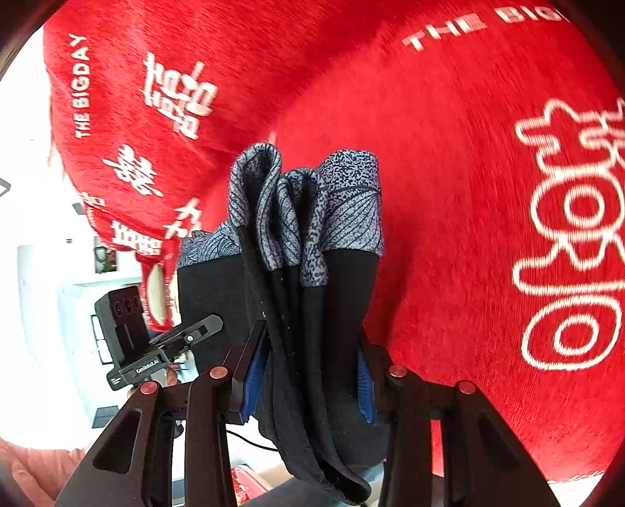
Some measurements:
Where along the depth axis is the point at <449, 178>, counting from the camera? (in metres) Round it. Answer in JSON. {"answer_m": 0.13}
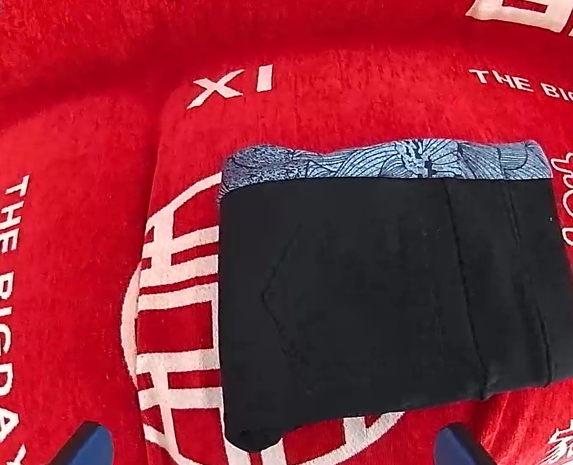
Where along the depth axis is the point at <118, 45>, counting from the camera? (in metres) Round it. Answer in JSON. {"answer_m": 0.39}
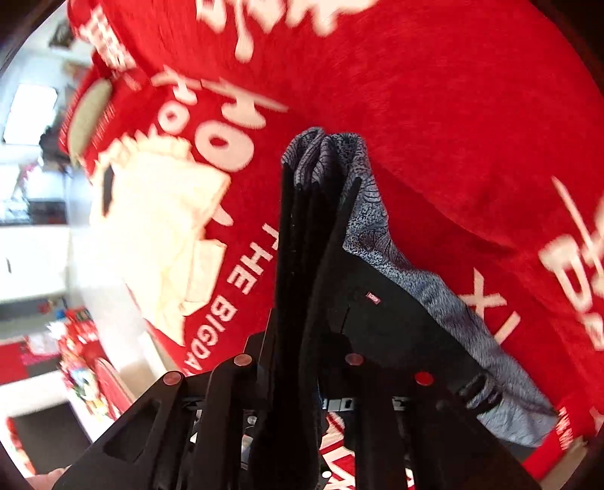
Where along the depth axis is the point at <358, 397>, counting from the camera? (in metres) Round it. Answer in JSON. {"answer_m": 0.07}
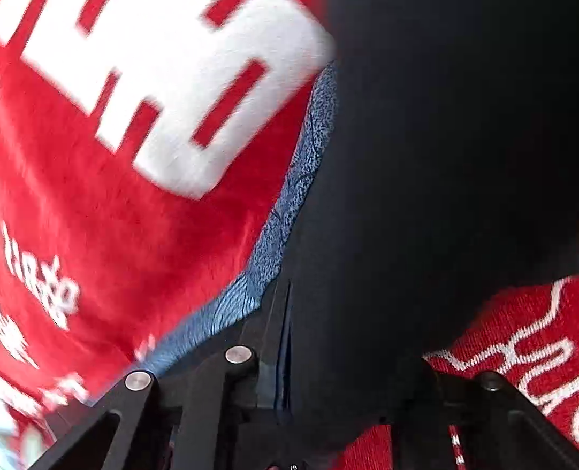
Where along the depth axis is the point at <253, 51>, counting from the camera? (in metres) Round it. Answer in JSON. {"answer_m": 0.18}
